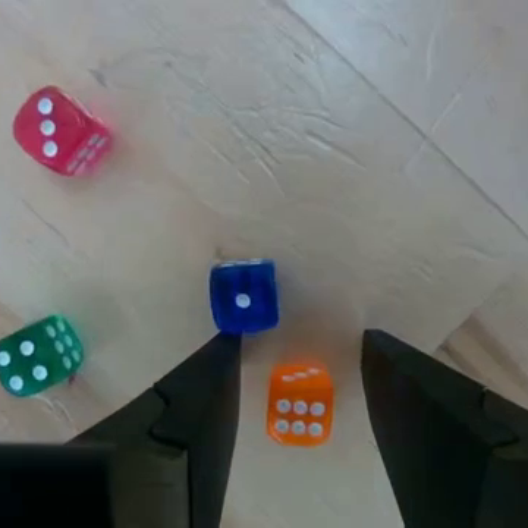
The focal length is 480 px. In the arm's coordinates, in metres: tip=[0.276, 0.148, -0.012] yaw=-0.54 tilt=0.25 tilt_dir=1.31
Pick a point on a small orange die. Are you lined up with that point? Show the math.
Small orange die: at (301, 411)
Going straight down, the gripper lands at: (303, 343)
Gap right in the image ≈ -0.001 m
Gap up in the image ≈ -0.011 m
Image right, in the arm's axes = (cos(yaw), sin(yaw)) = (cos(-0.54), sin(-0.54)) = (0.858, -0.514)
Image up, in the arm's axes = (-sin(yaw), cos(yaw)) = (0.514, 0.858)
Move = gap right × image right + gap up × image up = -0.001 × (0.858, -0.514) + (-0.011) × (0.514, 0.858) = (-0.007, -0.009) m
Goal = tip + move = (0.276, 0.148) + (-0.007, -0.009) = (0.269, 0.139) m
Distance to move = √((-0.007)² + (-0.009)²) = 0.011 m
Lined up (within 0.02 m)? 0.011 < 0.02, so yes
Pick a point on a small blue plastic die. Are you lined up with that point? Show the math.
Small blue plastic die: at (245, 302)
Going straight down, the gripper lands at: (303, 343)
Gap right in the image ≈ -0.012 m
Gap up in the image ≈ 0.013 m
Image right, in the arm's axes = (cos(yaw), sin(yaw)) = (cos(-0.54), sin(-0.54)) = (0.858, -0.514)
Image up, in the arm's axes = (-sin(yaw), cos(yaw)) = (0.514, 0.858)
Move = gap right × image right + gap up × image up = -0.012 × (0.858, -0.514) + 0.013 × (0.514, 0.858) = (-0.004, 0.017) m
Goal = tip + move = (0.276, 0.148) + (-0.004, 0.017) = (0.272, 0.165) m
Distance to move = √((-0.004)² + 0.017²) = 0.017 m
Lined up (within 0.02 m)? 0.017 < 0.02, so yes
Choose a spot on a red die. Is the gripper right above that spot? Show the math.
Red die: at (62, 137)
Going straight down, the gripper lands at: (303, 343)
Gap right in the image ≈ -0.048 m
Gap up in the image ≈ 0.046 m
Image right, in the arm's axes = (cos(yaw), sin(yaw)) = (cos(-0.54), sin(-0.54)) = (0.858, -0.514)
Image up, in the arm's axes = (-sin(yaw), cos(yaw)) = (0.514, 0.858)
Move = gap right × image right + gap up × image up = -0.048 × (0.858, -0.514) + 0.046 × (0.514, 0.858) = (-0.018, 0.064) m
Goal = tip + move = (0.276, 0.148) + (-0.018, 0.064) = (0.258, 0.212) m
Distance to move = √((-0.018)² + 0.064²) = 0.066 m
Lined up (within 0.02 m)? 0.066 ≥ 0.02, so no
